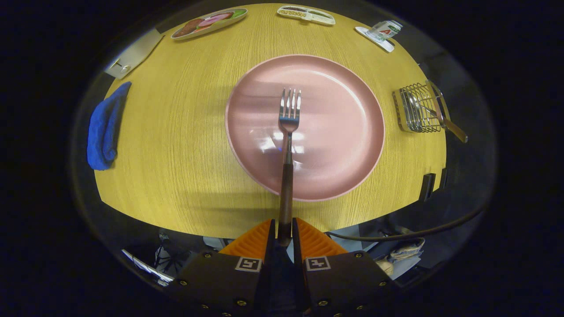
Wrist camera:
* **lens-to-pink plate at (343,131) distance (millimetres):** 182
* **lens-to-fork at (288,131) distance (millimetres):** 166
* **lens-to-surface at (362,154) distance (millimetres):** 185
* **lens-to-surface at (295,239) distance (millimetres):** 101
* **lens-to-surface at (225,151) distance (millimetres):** 170
